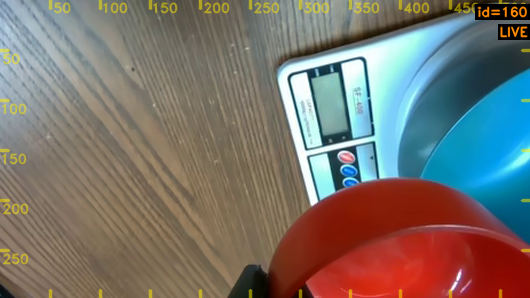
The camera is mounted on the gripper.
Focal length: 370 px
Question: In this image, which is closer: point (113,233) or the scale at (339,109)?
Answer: The scale at (339,109).

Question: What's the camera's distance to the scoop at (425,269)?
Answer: Roughly 4.2 inches.

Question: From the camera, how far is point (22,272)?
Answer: Roughly 13.9 inches.

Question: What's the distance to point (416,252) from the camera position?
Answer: Roughly 4.1 inches.

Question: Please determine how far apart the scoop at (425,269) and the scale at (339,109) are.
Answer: Roughly 7.3 inches.

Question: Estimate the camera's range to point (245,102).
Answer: Roughly 11.3 inches.

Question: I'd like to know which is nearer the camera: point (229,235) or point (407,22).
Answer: Point (407,22).

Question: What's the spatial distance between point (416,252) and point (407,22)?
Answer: Roughly 8.4 inches.

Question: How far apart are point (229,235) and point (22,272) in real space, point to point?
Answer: Roughly 7.7 inches.

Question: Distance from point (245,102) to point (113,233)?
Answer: Roughly 6.9 inches.

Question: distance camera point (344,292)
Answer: Roughly 4.2 inches.

